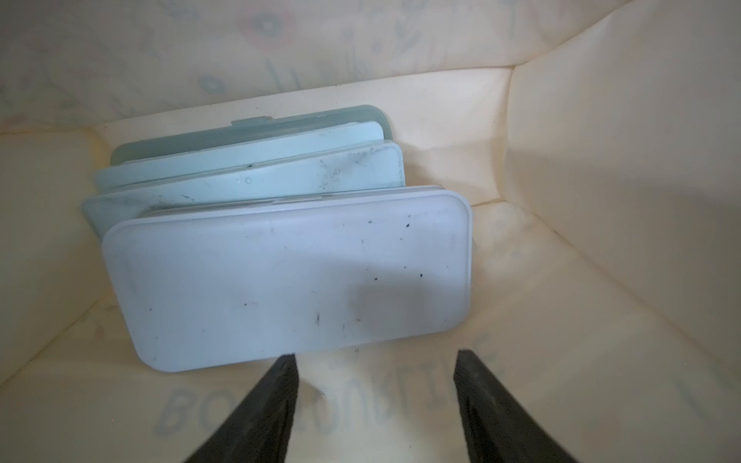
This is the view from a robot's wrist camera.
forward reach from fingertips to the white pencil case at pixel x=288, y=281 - 6.4cm
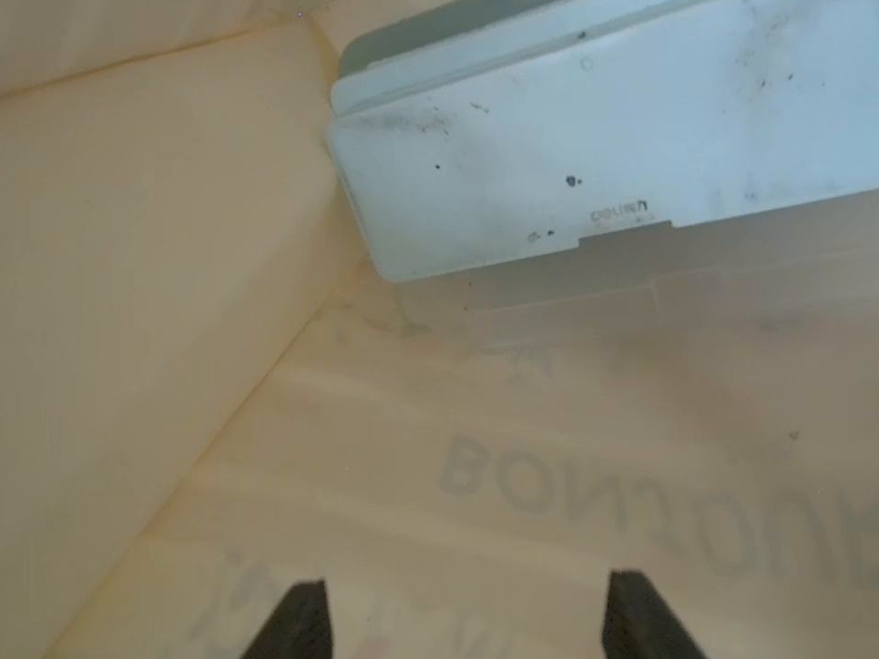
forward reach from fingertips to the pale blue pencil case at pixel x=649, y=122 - 13.2cm
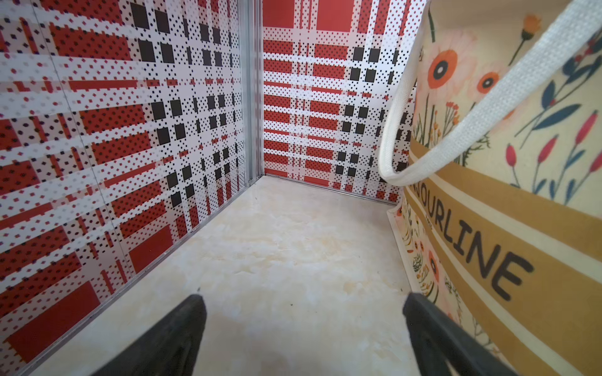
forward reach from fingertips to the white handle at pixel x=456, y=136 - 7.6cm
